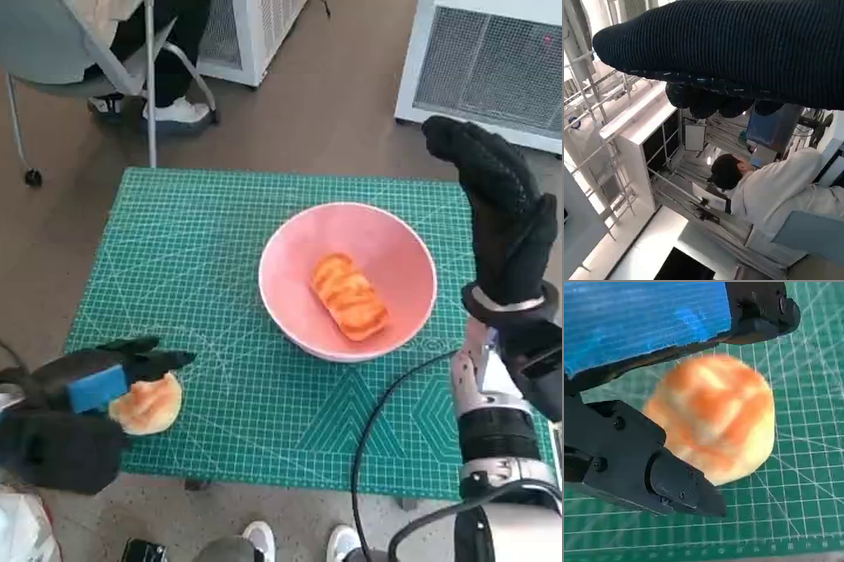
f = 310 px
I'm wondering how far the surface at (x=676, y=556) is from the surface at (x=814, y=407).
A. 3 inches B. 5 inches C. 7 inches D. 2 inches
B. 5 inches
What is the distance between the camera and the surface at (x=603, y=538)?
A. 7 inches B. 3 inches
A. 7 inches
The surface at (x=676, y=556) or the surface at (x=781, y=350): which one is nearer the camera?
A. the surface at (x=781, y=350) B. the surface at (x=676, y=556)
B. the surface at (x=676, y=556)
